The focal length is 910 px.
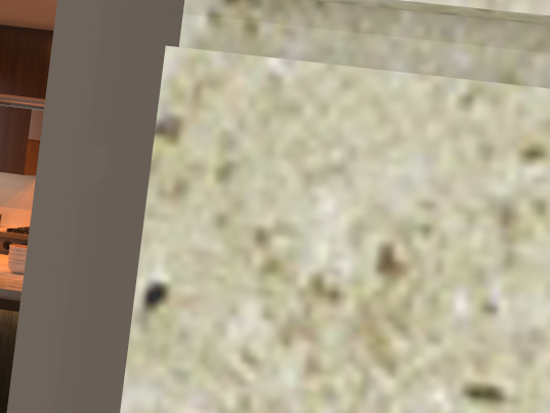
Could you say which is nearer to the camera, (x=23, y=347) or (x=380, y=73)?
(x=380, y=73)

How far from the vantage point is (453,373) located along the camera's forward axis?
0.24 metres

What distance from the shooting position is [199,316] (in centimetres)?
25

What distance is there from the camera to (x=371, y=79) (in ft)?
0.80

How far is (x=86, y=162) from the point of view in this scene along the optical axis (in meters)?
0.34

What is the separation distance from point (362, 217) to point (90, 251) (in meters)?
0.13

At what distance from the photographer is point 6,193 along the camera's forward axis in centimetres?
799

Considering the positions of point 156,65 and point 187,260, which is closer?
point 187,260

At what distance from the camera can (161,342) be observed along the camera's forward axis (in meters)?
0.25

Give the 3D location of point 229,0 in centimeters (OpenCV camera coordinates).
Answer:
(-1, -6, 26)

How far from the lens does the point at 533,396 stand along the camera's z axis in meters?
0.24

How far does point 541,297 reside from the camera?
24 centimetres

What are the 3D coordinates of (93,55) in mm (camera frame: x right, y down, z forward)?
(-66, -55, 336)

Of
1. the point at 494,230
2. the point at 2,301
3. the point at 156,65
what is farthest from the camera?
the point at 2,301

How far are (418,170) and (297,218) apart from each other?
35mm

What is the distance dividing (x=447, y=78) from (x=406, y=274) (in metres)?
0.05

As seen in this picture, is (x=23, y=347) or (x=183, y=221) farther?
(x=23, y=347)

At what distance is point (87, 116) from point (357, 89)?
5.1 inches

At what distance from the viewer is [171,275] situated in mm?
253

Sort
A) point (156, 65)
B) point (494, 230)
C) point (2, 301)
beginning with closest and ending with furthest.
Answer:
point (494, 230) → point (156, 65) → point (2, 301)

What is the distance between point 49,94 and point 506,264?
0.19 metres

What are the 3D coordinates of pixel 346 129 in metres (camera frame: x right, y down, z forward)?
(0.02, -0.02, 0.24)

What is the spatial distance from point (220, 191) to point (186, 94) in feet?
0.09
